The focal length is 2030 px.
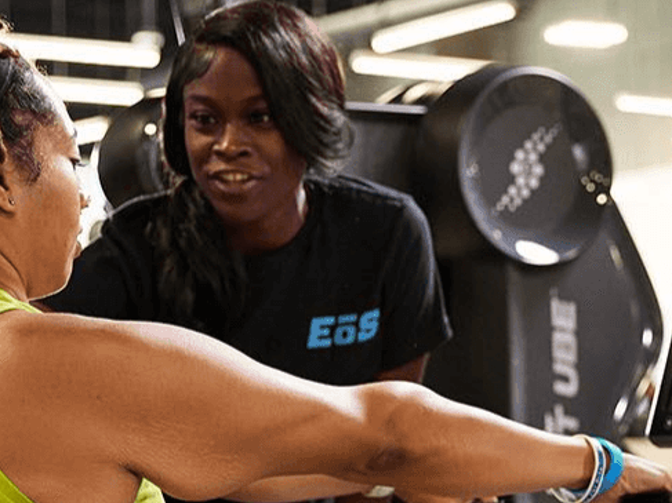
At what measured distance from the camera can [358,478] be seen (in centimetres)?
167

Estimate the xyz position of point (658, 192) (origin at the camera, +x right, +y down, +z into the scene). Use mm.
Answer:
(1704, -317, 10637)

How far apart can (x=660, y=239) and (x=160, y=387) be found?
9142mm

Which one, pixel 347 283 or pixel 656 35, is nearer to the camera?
pixel 347 283

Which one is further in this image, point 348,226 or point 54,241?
point 348,226

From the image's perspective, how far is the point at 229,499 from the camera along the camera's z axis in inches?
100

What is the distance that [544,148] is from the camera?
3.40 meters

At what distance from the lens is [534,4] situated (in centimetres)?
1044

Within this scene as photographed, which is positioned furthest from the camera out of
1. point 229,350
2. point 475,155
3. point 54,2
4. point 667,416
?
point 54,2

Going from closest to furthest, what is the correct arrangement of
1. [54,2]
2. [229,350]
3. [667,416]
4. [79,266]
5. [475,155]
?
[229,350]
[667,416]
[79,266]
[475,155]
[54,2]

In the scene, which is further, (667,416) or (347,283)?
(347,283)

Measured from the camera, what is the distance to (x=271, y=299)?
266 centimetres

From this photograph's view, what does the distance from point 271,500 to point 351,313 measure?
1.89 feet

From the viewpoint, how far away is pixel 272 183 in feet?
8.74

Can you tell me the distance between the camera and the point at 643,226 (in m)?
10.5

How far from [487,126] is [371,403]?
1720mm

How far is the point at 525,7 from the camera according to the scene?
34.1ft

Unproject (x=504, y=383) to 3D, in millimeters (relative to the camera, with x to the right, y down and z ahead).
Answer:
(278, 220, 3361)

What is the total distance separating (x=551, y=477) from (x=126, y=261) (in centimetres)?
99

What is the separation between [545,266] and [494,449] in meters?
1.72

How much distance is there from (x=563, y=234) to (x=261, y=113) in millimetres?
910

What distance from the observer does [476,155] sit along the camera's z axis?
10.8ft

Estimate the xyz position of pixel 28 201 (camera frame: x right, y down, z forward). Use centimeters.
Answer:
(-25, -4, 168)
